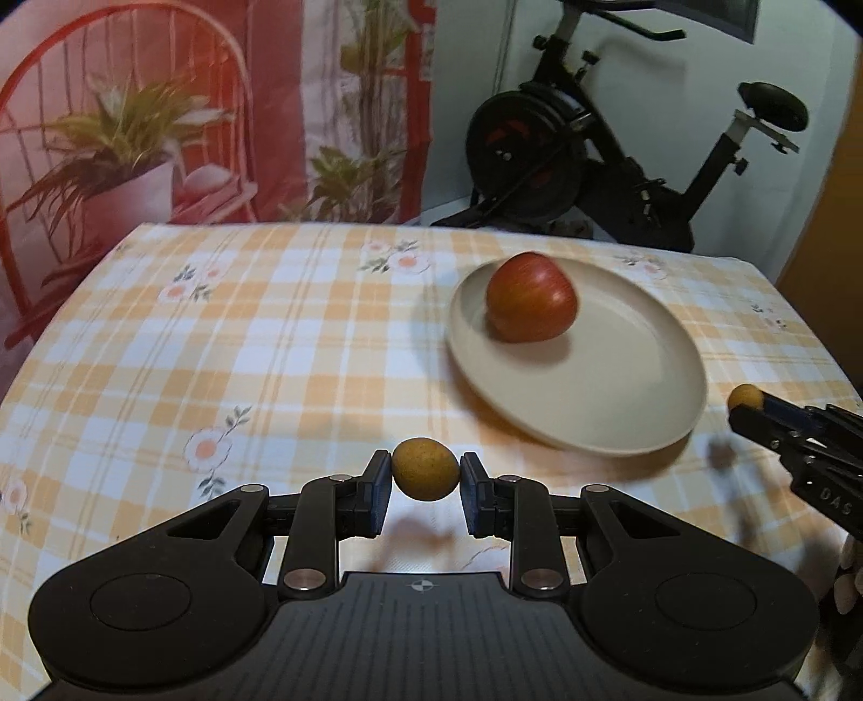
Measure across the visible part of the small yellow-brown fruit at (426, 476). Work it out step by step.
Physical size ≈ 2.4 cm
Endpoints: (426, 438), (426, 501)
Size in pixels = 501 - 438 = 63 px
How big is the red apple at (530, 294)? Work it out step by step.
Physical size ≈ 6.1 cm
Endpoints: (528, 252), (534, 342)
Size in pixels = sqrt((534 - 528)^2 + (342 - 252)^2) = 90 px
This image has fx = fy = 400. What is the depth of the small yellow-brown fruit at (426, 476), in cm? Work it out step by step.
Distance = focal length * physical size / size in pixels = 400 * 2.4 / 63 = 15.2 cm
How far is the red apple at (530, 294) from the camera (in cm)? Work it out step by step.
Distance = focal length * physical size / size in pixels = 400 * 6.1 / 90 = 27.1 cm
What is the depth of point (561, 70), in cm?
92.1
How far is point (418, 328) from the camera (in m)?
0.294
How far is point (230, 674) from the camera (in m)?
0.036
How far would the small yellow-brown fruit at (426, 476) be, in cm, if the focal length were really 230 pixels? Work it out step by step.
Distance = focal length * physical size / size in pixels = 230 * 2.4 / 63 = 8.8 cm
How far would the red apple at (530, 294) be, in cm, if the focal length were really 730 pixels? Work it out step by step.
Distance = focal length * physical size / size in pixels = 730 * 6.1 / 90 = 49.5 cm
